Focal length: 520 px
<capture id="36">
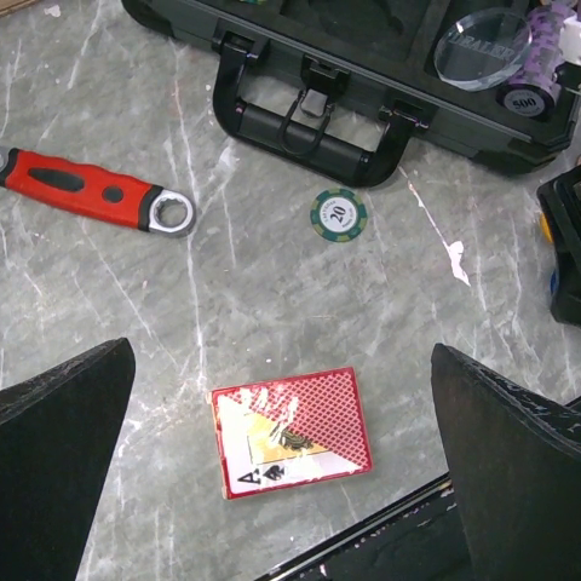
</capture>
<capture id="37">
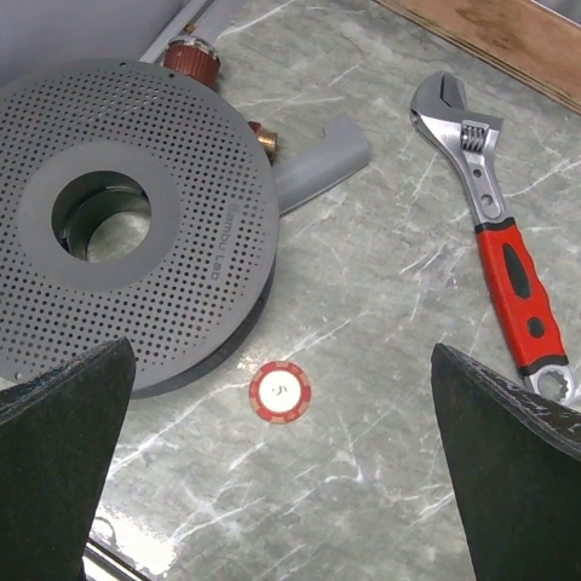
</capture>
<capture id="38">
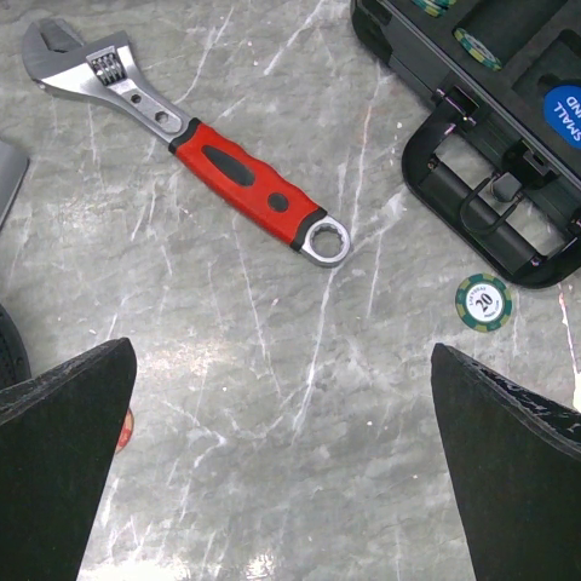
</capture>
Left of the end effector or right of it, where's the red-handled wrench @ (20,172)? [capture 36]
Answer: left
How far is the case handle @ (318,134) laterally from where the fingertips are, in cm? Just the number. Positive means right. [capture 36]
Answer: +1.6
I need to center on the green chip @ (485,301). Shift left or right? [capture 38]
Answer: right
